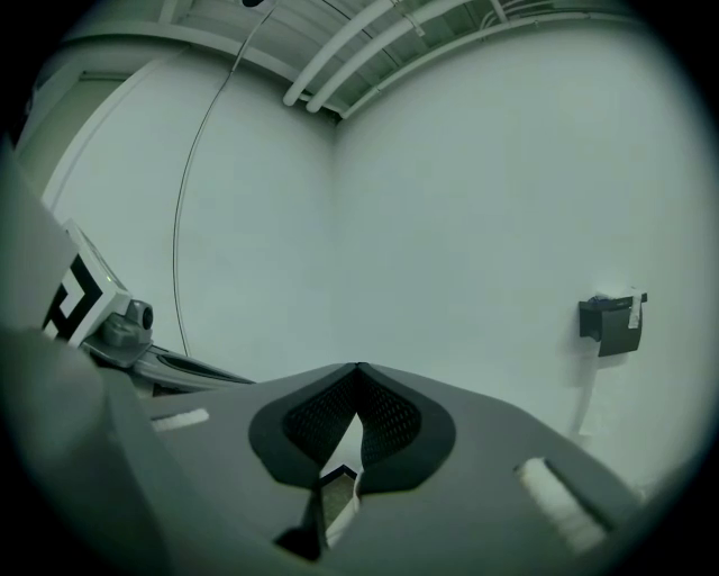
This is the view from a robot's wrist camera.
Let me know the depth of point <364, 343>. [mm] Format: JSON Answer: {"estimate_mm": 764}
Depth to point <388, 281>, please. [mm] Format: JSON Answer: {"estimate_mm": 698}
Find the real distance, not the image one, between point <287, 339> and point <388, 281>. [mm] Format: JSON Answer: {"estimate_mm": 534}
Point <358, 158> farther than point <440, 360> by (mm)? Format: JSON Answer: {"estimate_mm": 355}
So which is further, point <296, 350> or point <260, 329>? Format: JSON Answer: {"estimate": "point <296, 350>"}
Checking: how far is point <287, 339> from my camera right now (mm)? Format: JSON Answer: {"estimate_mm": 744}
Give me the direct distance from point <358, 158> to point <260, 329>. [mm] Format: JSON Answer: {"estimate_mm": 1058}
